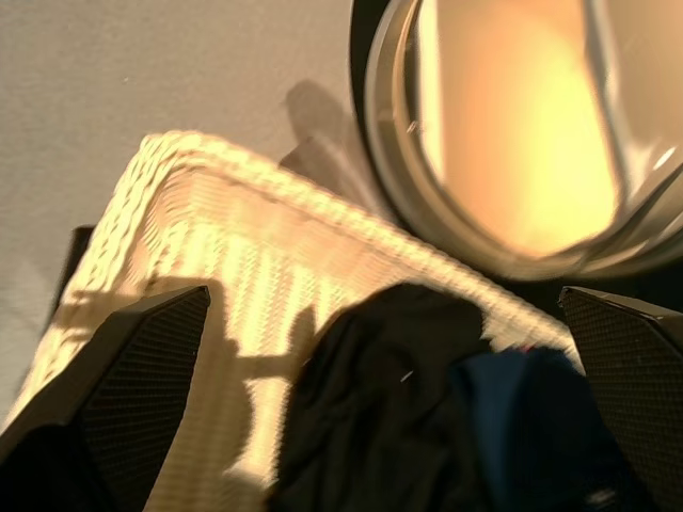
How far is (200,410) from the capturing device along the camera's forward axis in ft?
0.859

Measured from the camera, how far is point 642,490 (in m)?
0.079

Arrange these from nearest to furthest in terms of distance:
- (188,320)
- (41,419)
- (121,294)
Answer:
(41,419)
(188,320)
(121,294)

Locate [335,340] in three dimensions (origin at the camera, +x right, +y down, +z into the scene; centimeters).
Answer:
(-0.2, 5.5, 28.7)

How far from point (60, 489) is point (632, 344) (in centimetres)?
10.2

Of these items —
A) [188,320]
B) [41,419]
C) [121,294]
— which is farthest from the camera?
[121,294]

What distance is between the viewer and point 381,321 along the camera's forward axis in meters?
0.290

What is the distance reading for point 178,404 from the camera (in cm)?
9.3

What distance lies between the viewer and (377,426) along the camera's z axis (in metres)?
0.258

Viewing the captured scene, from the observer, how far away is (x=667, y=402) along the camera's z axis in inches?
2.85

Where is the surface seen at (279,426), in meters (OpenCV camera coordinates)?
(-0.040, 0.112, 0.281)

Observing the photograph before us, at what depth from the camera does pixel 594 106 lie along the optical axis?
0.852 ft

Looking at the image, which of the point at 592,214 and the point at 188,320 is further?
the point at 592,214

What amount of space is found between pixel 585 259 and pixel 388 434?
0.641 ft

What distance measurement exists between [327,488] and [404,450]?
0.052m

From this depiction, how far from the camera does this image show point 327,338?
29.4 cm

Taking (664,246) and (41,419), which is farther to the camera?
(664,246)

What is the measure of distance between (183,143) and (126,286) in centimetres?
8.2

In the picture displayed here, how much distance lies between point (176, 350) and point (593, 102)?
284 mm

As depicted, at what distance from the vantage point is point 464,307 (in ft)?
0.949

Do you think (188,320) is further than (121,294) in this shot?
No

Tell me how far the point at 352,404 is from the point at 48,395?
0.707 feet

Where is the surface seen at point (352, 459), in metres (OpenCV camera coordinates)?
(0.009, 0.119, 0.249)
